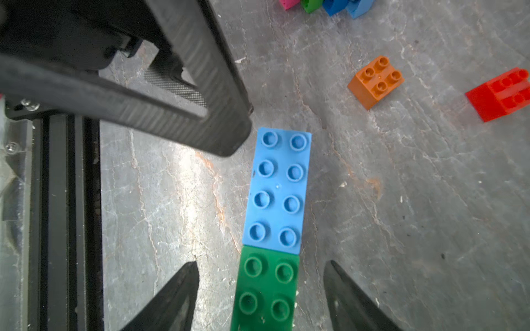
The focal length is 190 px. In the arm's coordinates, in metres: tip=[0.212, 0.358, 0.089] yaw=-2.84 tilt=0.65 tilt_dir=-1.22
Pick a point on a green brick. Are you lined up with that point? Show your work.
Green brick: pixel (265, 289)
Where the gripper would land, going straight down: (261, 269)
Error right in the picture ≈ 0.002 m
Error up in the picture ≈ -0.009 m
Picture right, in the arm's axes = (cos(yaw), sin(yaw)) = (cos(-2.84), sin(-2.84)) = (-0.955, -0.297)
Picture up, in the arm's axes = (-sin(yaw), cos(yaw)) = (0.297, -0.955)
Move = error right × picture right + error up × picture up = 0.002 × (-0.955, -0.297) + (-0.009) × (0.297, -0.955) = (-0.005, 0.008) m
New position = tip + move = (0.212, 0.358) + (-0.005, 0.008) = (0.207, 0.366) m
Distance to move = √((-0.005)² + 0.008²) = 0.009 m
Lined up (within 0.02 m)? 0.009 < 0.02, so yes
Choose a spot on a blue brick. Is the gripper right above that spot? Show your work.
Blue brick: pixel (276, 189)
Where the gripper would land, going straight down: (261, 269)
Error right in the picture ≈ 0.009 m
Error up in the picture ≈ 0.038 m
Picture right, in the arm's axes = (cos(yaw), sin(yaw)) = (cos(-2.84), sin(-2.84)) = (-0.955, -0.297)
Picture up, in the arm's axes = (-sin(yaw), cos(yaw)) = (0.297, -0.955)
Move = error right × picture right + error up × picture up = 0.009 × (-0.955, -0.297) + 0.038 × (0.297, -0.955) = (0.003, -0.039) m
New position = tip + move = (0.212, 0.358) + (0.003, -0.039) = (0.215, 0.319) m
Distance to move = √(0.003² + (-0.039)²) = 0.039 m
Lined up (within 0.02 m)? 0.039 ≥ 0.02, so no
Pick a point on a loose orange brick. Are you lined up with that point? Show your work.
Loose orange brick: pixel (375, 81)
Where the gripper would land, going straight down: (261, 269)
Error right in the picture ≈ 0.103 m
Error up in the picture ≈ 0.136 m
Picture right, in the arm's axes = (cos(yaw), sin(yaw)) = (cos(-2.84), sin(-2.84)) = (-0.955, -0.297)
Picture up, in the arm's axes = (-sin(yaw), cos(yaw)) = (0.297, -0.955)
Move = error right × picture right + error up × picture up = 0.103 × (-0.955, -0.297) + 0.136 × (0.297, -0.955) = (-0.058, -0.160) m
New position = tip + move = (0.212, 0.358) + (-0.058, -0.160) = (0.154, 0.198) m
Distance to move = √((-0.058)² + (-0.160)²) = 0.170 m
Lined up (within 0.02 m)? 0.170 ≥ 0.02, so no
